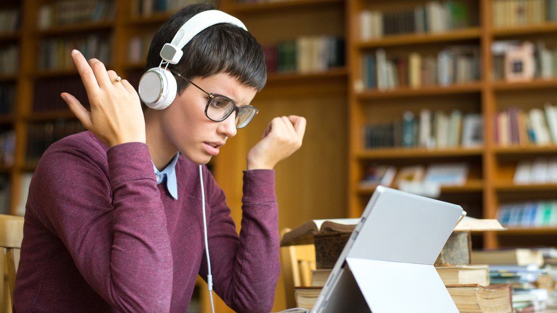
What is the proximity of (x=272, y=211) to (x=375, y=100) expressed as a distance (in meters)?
3.17

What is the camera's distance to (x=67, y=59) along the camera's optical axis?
4.88 meters

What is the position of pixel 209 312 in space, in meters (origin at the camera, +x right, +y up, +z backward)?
(-0.47, -1.07, -4.21)

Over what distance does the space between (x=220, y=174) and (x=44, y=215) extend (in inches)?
132

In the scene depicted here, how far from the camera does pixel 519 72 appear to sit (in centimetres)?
375

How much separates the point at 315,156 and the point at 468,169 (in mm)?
1055

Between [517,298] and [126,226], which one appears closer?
[126,226]

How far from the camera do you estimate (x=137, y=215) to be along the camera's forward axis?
904mm

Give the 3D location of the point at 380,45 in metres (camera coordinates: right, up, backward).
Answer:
(0.67, 0.73, -4.06)

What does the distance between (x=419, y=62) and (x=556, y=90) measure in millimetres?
864

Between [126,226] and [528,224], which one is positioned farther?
[528,224]

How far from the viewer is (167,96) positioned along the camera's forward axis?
1080 millimetres

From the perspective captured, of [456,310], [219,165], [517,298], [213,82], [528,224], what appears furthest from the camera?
[219,165]

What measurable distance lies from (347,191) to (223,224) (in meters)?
2.85

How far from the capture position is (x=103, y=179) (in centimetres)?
99

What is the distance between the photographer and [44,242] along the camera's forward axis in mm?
1035

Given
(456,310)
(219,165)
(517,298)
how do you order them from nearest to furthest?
(456,310) → (517,298) → (219,165)

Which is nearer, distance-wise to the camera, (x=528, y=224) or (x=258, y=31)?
(x=528, y=224)

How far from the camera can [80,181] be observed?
37.5 inches

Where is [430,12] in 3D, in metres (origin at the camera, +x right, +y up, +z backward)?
(0.98, 0.93, -3.97)

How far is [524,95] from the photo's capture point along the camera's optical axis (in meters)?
3.93

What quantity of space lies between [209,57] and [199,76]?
0.13 ft

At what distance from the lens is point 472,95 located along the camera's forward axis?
13.1 ft
